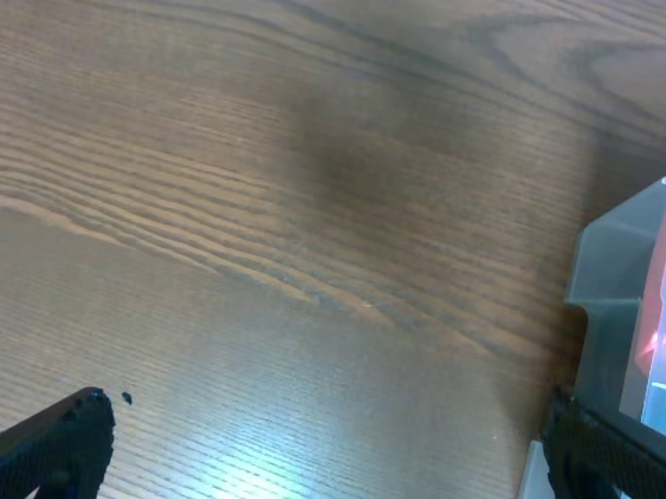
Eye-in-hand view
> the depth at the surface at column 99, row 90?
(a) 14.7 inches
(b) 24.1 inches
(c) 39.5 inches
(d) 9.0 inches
(a)
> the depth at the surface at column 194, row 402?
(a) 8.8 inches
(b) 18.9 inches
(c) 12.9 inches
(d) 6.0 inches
(c)
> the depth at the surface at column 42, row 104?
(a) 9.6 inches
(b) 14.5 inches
(b)
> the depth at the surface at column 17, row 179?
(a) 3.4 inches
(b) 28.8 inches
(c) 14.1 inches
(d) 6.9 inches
(c)
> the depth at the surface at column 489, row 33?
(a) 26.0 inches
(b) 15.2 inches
(b)
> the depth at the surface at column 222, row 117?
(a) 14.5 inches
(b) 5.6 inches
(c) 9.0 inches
(a)
